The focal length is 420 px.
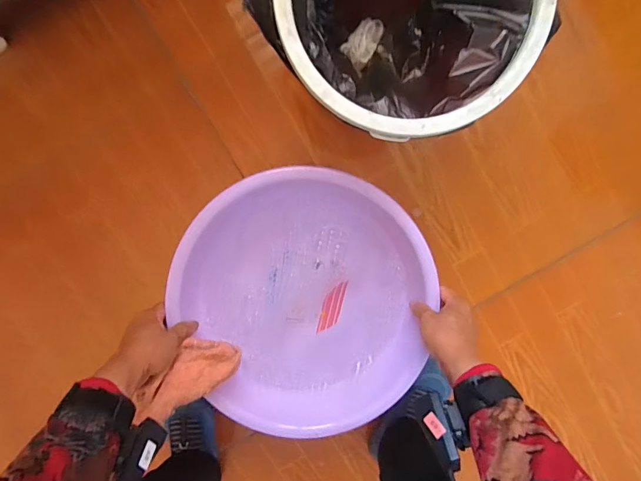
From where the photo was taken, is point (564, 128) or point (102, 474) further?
point (564, 128)

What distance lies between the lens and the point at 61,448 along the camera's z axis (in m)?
0.32

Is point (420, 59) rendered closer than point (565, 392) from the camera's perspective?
Yes

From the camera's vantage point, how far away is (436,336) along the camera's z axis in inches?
18.50

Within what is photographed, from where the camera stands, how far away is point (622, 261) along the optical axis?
0.79 meters

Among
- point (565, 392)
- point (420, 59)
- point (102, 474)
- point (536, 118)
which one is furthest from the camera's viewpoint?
point (565, 392)

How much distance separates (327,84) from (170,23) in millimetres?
432

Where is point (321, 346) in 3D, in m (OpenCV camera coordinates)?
(0.001, 0.163, 0.649)

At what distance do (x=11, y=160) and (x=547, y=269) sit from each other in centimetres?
98.0

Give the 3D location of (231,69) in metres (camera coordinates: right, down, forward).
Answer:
(-0.152, -0.293, 0.722)

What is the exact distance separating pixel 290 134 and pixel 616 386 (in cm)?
80.3

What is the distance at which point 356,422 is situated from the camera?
21.84 inches

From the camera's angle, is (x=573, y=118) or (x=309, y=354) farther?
(x=573, y=118)

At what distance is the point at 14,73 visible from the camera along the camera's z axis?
708mm

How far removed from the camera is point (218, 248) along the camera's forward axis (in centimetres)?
58.4

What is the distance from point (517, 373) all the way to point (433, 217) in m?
0.34

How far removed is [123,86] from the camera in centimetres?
73.2

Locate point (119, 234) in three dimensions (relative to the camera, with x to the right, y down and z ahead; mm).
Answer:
(-370, -10, 772)

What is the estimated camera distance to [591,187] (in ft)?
2.46

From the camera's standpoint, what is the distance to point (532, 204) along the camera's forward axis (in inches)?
29.75

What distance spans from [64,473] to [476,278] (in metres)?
0.68

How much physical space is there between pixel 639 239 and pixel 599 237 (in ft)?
0.25

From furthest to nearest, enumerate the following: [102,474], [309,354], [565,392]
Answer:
[565,392] → [309,354] → [102,474]
